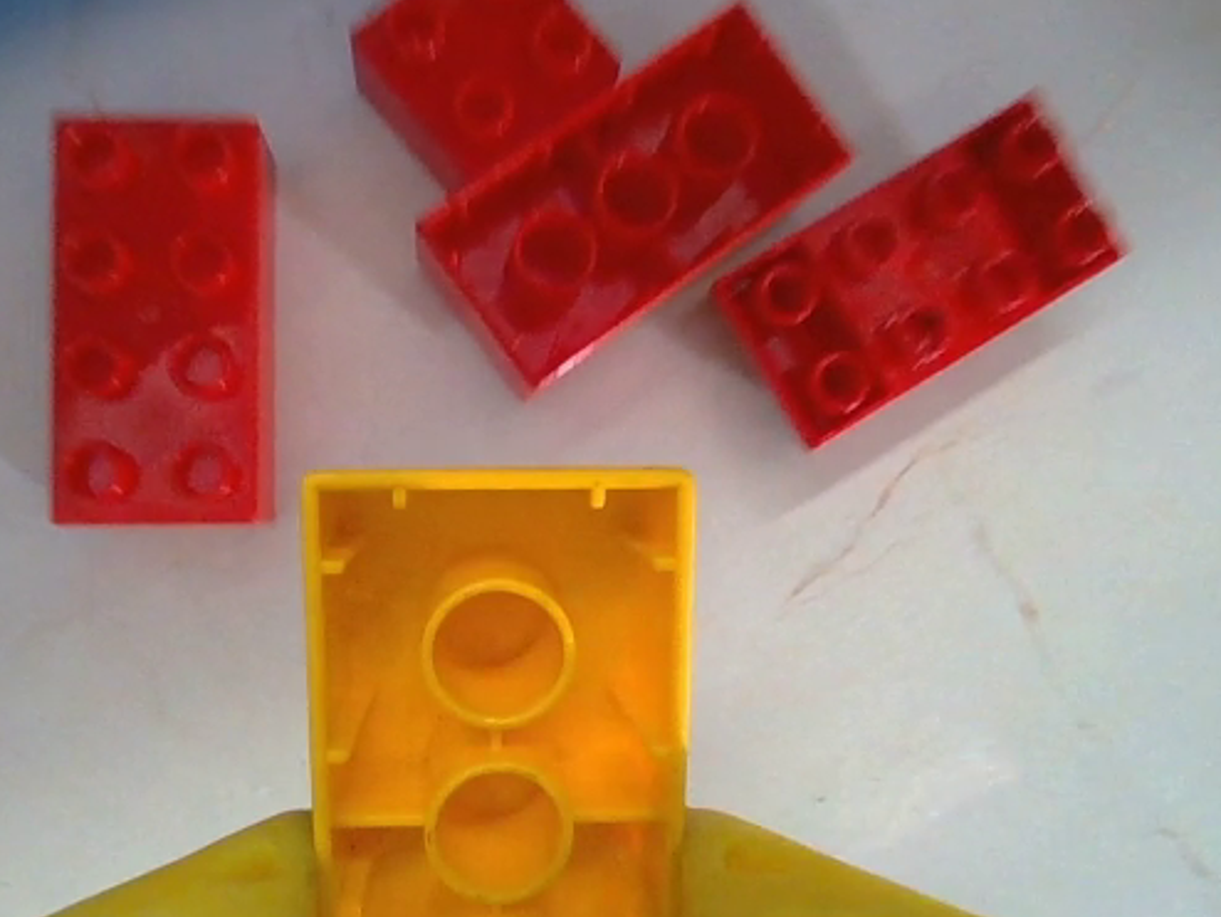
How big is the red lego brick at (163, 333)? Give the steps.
Physical size: about 6.1 cm
Endpoints: (163, 122), (163, 522)
Size in pixels = 522 - 122 = 400 px
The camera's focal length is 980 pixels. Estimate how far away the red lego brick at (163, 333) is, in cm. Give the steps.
Depth = focal length * physical size / size in pixels = 980 * 6.1 / 400 = 14.9 cm
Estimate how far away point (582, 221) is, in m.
0.150
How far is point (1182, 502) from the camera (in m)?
0.178
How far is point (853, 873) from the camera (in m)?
0.077
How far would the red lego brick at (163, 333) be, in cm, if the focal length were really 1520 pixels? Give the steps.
Depth = focal length * physical size / size in pixels = 1520 * 6.1 / 400 = 23.2 cm
